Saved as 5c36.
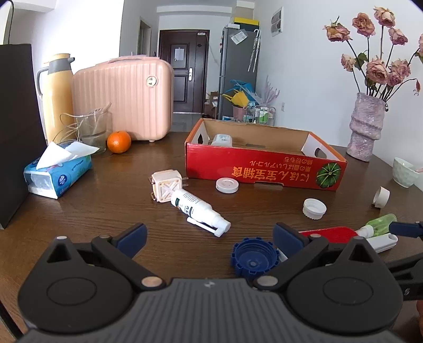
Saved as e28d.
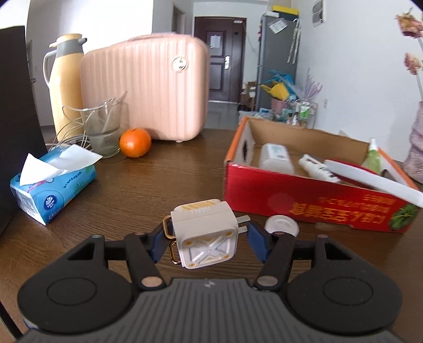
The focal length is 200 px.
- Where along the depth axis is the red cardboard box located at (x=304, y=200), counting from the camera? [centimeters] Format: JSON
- {"estimate_cm": 21.7}
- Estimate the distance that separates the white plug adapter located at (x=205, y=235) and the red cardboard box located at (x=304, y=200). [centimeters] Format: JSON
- {"estimate_cm": 15.2}
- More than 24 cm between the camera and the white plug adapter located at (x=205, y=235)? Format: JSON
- {"estimate": false}
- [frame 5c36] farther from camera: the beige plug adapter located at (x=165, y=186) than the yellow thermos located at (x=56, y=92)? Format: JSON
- {"estimate": false}
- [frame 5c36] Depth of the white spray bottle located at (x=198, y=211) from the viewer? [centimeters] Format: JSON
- {"estimate_cm": 25.8}
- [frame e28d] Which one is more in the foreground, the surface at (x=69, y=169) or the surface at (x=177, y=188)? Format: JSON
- {"estimate": "surface at (x=69, y=169)"}
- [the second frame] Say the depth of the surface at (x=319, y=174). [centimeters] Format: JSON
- {"estimate_cm": 30.0}
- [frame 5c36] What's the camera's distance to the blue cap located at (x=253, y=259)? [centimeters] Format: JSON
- {"estimate_cm": 20.6}
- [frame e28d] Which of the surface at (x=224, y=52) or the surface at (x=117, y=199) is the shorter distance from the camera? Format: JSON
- {"estimate": "surface at (x=117, y=199)"}
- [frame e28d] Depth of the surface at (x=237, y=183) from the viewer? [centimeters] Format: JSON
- {"estimate_cm": 22.9}
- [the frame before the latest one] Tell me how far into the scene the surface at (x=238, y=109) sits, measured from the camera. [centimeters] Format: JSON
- {"estimate_cm": 263.9}
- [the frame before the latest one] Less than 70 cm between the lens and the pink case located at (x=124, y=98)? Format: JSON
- {"estimate": true}
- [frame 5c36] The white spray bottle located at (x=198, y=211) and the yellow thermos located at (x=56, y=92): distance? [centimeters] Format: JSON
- {"estimate_cm": 57.9}
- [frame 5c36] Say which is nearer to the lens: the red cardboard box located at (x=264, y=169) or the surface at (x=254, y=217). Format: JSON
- {"estimate": "surface at (x=254, y=217)"}
